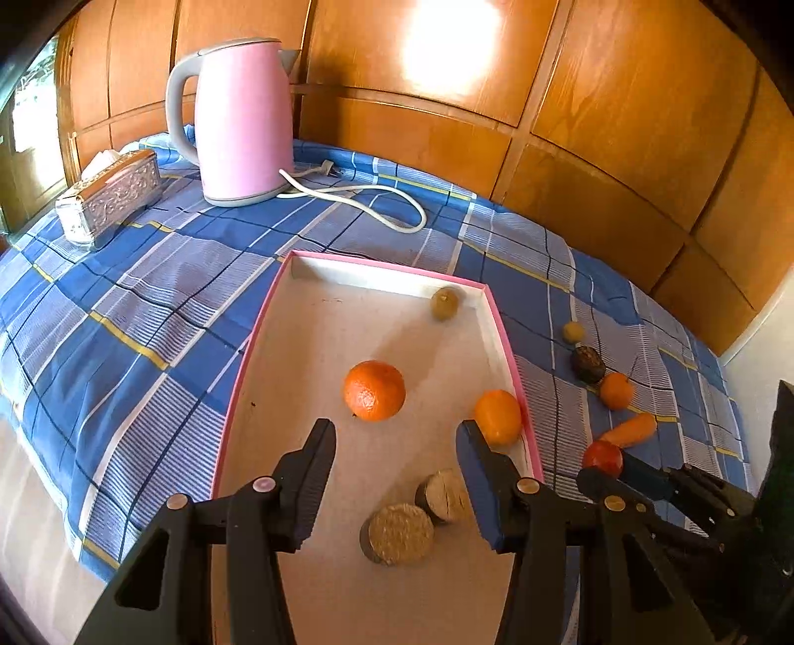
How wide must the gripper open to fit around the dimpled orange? around 0.039 metres
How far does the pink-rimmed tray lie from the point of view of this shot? around 0.239 metres
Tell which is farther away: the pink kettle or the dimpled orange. the pink kettle
